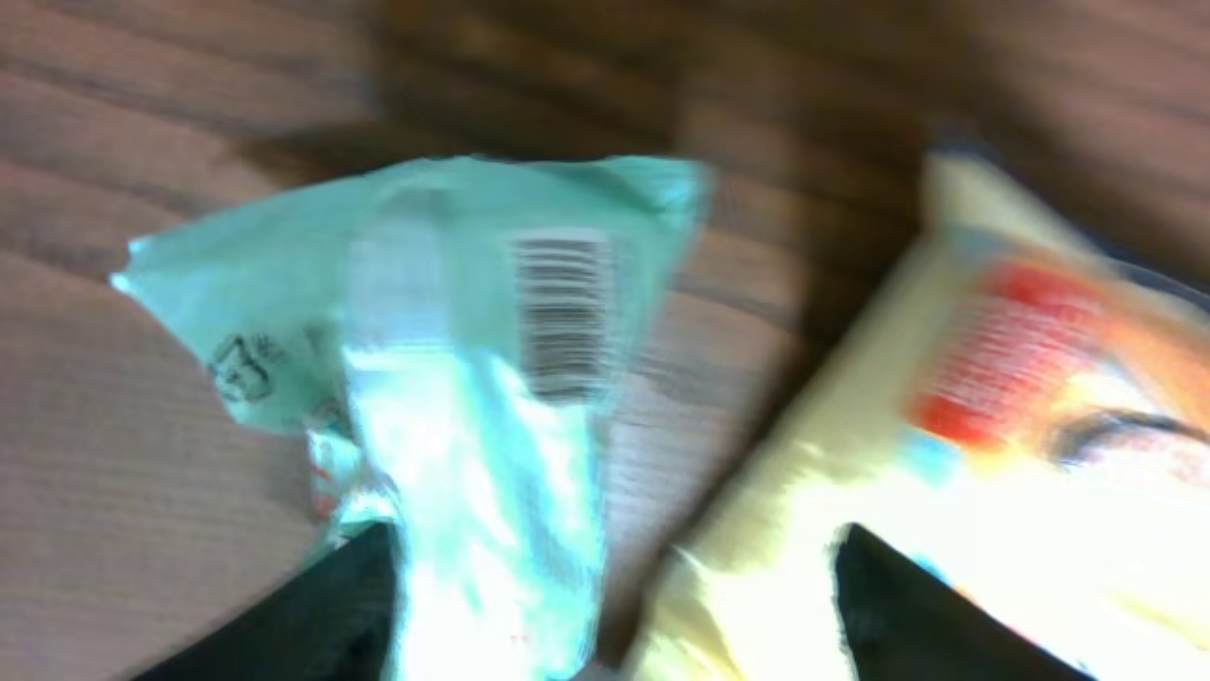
* **grip width for the barcode at (x=564, y=263):** 1.3 cm
* **approx. length of the barcode at (x=564, y=263):** 2.3 cm
* **depth to the barcode at (x=564, y=263):** 8.2 cm
